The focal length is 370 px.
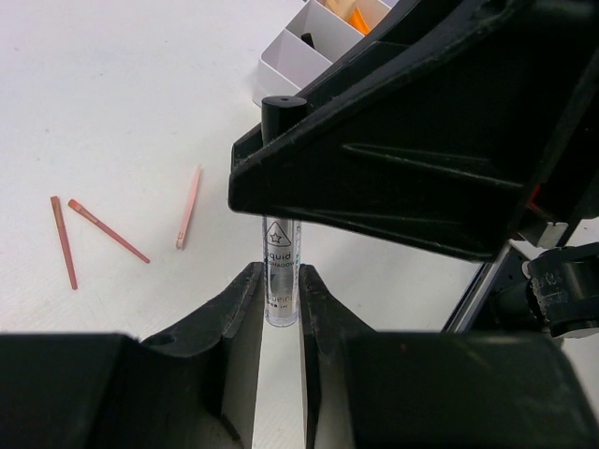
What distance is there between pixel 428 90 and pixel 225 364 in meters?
0.08

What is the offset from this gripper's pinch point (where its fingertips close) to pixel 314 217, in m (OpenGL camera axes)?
(0.011, 0.021, 0.045)

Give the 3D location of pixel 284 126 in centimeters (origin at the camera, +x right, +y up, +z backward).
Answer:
(-0.3, 2.9, -10.4)

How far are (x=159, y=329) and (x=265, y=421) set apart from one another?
0.428ft

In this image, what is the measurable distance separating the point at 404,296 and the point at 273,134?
37.1cm

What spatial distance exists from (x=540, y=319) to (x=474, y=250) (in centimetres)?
36.9

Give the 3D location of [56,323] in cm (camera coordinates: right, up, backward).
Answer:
(-21.4, -8.3, -32.3)

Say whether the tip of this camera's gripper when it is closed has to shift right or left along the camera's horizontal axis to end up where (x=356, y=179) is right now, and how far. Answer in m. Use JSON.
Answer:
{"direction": "right", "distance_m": 0.022}

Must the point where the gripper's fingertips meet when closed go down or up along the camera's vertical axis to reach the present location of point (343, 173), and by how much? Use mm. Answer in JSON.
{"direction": "up", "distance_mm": 32}

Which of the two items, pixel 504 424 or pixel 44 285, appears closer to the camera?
pixel 504 424

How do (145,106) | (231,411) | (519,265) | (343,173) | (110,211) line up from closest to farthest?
(231,411)
(343,173)
(110,211)
(145,106)
(519,265)

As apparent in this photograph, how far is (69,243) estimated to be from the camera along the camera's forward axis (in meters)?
0.36

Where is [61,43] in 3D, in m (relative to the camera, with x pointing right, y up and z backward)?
(-0.298, 0.238, -0.460)

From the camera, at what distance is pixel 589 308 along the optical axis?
1.052 feet

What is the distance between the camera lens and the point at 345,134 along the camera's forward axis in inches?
3.68

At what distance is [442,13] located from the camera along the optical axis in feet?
0.36

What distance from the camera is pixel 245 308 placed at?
97 millimetres

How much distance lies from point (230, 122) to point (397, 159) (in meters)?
0.42

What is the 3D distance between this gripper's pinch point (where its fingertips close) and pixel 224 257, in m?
0.26

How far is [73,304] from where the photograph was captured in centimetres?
33.4

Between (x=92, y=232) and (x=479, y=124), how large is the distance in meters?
0.37

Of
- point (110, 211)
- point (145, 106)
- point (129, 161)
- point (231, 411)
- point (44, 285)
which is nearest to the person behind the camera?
point (231, 411)

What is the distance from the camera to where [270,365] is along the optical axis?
1.173ft

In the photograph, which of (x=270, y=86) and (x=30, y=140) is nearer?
(x=30, y=140)

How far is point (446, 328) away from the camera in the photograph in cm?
42.9

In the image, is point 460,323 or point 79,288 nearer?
point 79,288

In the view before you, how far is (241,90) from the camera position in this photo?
0.51 metres
